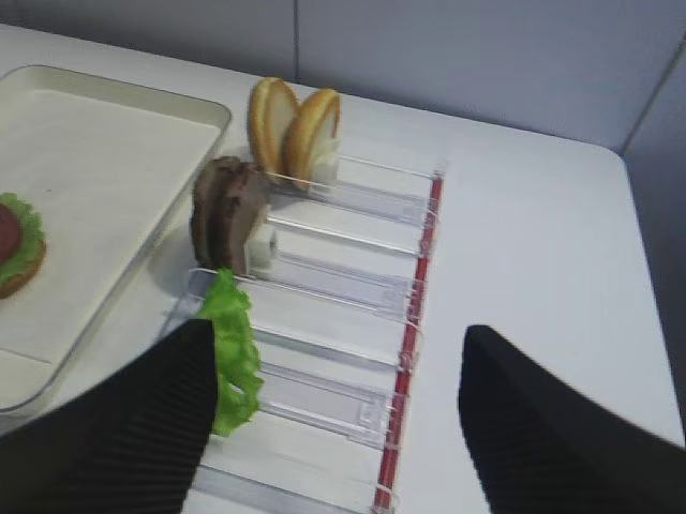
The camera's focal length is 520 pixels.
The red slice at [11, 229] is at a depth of 41 centimeters.
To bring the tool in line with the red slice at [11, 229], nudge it left.
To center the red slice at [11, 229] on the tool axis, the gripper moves 26 centimeters to the left and 8 centimeters down.
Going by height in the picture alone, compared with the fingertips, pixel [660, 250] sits higher.
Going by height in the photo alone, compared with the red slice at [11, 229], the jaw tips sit lower.
